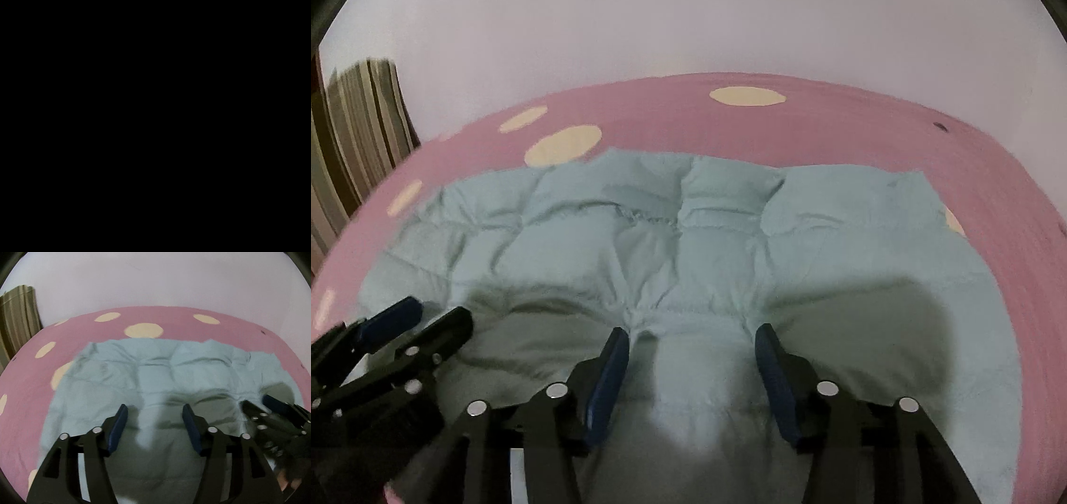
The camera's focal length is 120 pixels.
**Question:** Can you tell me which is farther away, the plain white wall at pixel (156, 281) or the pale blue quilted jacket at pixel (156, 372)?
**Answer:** the plain white wall

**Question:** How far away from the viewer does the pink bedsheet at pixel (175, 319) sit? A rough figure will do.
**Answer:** ~38cm

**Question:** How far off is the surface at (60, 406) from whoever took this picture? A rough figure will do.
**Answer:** ~13cm

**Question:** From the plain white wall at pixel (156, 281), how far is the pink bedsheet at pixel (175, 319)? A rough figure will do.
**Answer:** ~27cm

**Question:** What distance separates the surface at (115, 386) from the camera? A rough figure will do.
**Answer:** ~17cm

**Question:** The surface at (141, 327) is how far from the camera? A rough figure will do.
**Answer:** ~34cm

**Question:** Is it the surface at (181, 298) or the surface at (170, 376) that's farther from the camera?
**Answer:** the surface at (181, 298)

